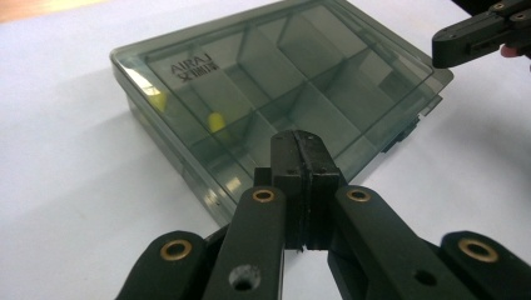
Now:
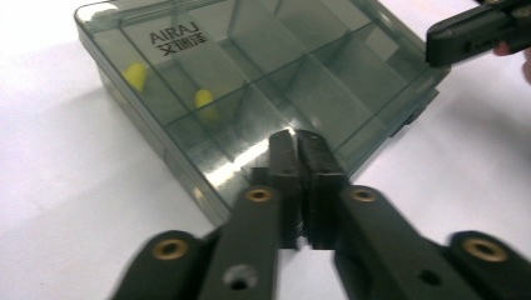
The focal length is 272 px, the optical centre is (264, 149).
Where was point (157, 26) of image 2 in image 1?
[176, 60]
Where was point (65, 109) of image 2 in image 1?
[99, 131]
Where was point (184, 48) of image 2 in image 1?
[199, 75]
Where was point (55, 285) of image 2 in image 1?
[95, 280]
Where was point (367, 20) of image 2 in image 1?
[363, 46]
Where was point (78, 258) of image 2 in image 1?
[112, 258]
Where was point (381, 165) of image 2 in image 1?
[375, 178]
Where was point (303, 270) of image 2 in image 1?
[301, 272]
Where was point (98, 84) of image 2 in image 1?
[125, 108]
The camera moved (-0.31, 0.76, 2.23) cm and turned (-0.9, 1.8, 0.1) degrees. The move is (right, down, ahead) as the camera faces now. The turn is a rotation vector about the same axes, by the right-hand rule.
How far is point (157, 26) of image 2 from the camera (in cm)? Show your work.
Same point in image 1: (176, 60)
Lens distortion: small
Without the rotation = (176, 60) rotated by (0.9, -1.8, -0.1) degrees = (166, 54)
Shift in y = 54 - 26 = 28 px
Pixels from centre = 54 - 149 = -95 px
Depth = (focal length * move down - pixels from centre * move ahead) / shift = (272 * 0.76 - (-95) * 2.23) / 28 = (206.72 - (-211.85)) / 28 = 418.57 / 28 = 14.9 cm
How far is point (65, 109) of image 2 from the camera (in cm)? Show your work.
Same point in image 1: (99, 131)
Lens distortion: small
Without the rotation = (99, 131) rotated by (0.9, -1.8, -0.1) degrees = (87, 127)
Shift in x = 87 - 65 = 22 px
Pixels from centre = 87 - 264 = -177 px
Depth = (focal length * move right - pixels from centre * move ahead) / shift = (272 * (-0.31) - (-177) * 2.23) / 22 = (-84.32 - (-394.71)) / 22 = 310.39 / 22 = 14.1 cm
